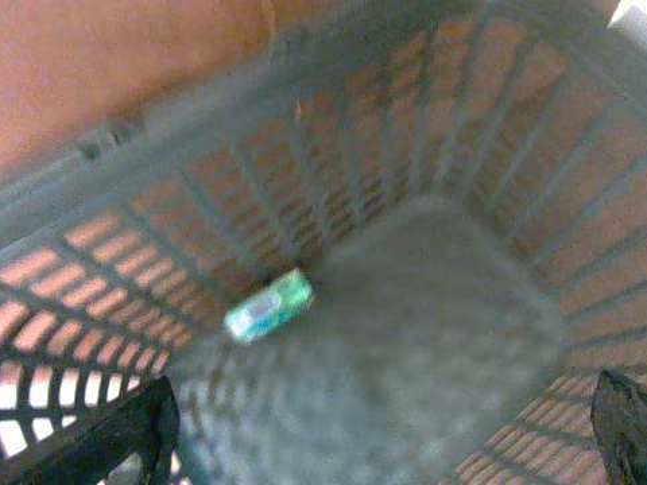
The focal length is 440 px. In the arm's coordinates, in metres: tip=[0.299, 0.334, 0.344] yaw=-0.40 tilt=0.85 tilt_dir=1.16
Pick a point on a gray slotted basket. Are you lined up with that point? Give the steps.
Gray slotted basket: pixel (487, 103)
Spot straight below the gripper: (380, 416)
Gap right in the picture ≈ 0.079 m
Gap up in the picture ≈ 0.227 m
Picture right, in the arm's axes = (cos(yaw), sin(yaw)) = (cos(-0.40), sin(-0.40)) = (0.921, -0.389)
Picture up, in the arm's axes = (-sin(yaw), cos(yaw)) = (0.389, 0.921)
Move = gap right · picture right + gap up · picture up = 0.079 · (0.921, -0.389) + 0.227 · (0.389, 0.921) = (0.161, 0.178) m
Goal = tip + move = (0.299, 0.334) + (0.161, 0.178) = (0.460, 0.512) m
Distance to move = √(0.161² + 0.178²) = 0.240 m
Lined up (within 0.02 m)? 0.240 ≥ 0.02, so no
